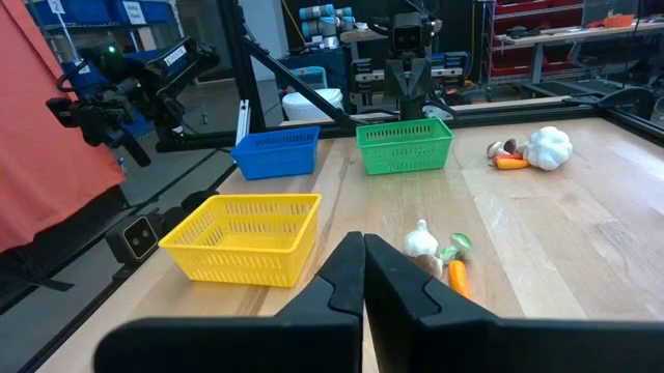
Is the gripper's horizontal pixel coordinate smaller or larger than the orange carrot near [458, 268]'s, when x is measured from the left edge of the camera image?
Answer: smaller
Suppose a check flags an error unless the orange carrot sits left of the gripper from the camera's view. Would the check pass?
Answer: no
